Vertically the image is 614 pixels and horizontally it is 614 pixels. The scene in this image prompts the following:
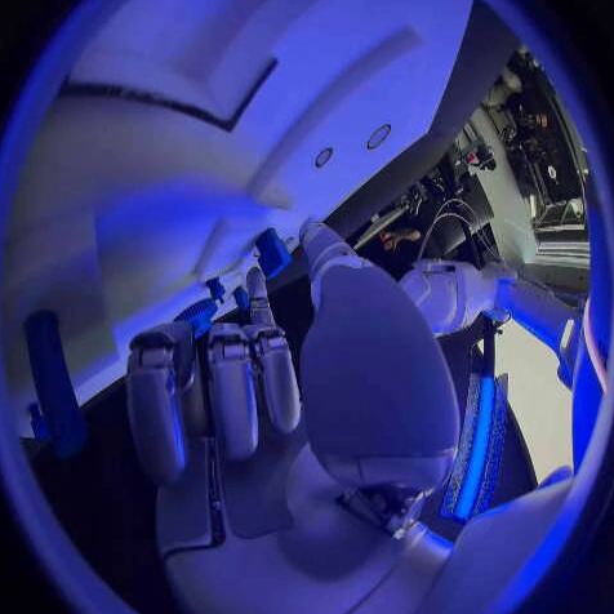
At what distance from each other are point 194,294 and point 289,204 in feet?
0.357

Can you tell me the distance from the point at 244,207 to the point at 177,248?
0.143 ft

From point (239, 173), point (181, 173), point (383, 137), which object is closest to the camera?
point (181, 173)

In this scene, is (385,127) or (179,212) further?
(385,127)

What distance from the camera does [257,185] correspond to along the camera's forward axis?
0.083 m

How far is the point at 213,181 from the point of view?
0.210ft

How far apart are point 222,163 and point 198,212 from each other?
0.025 metres

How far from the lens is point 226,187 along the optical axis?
0.073 meters

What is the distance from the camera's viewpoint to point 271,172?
0.257 ft

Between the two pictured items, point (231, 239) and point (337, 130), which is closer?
point (337, 130)

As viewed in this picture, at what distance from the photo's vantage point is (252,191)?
8.5 cm

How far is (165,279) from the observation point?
0.091m

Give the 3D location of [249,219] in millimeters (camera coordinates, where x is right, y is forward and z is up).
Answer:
(-37, 104, 45)

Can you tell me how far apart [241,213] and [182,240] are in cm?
3.7

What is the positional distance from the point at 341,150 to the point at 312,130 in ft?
0.115

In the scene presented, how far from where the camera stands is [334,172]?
114 millimetres

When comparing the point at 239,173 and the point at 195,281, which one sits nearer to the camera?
the point at 239,173

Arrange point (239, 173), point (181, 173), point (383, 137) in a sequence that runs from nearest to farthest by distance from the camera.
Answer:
point (181, 173) < point (239, 173) < point (383, 137)

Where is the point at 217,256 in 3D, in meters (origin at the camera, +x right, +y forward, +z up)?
(-0.061, 0.107, 0.028)

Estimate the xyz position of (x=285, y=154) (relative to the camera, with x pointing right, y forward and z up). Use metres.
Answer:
(-0.010, 0.073, 0.060)

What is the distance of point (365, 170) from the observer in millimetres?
145

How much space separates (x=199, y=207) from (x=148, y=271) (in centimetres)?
4.2

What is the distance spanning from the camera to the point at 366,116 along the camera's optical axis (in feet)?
0.236
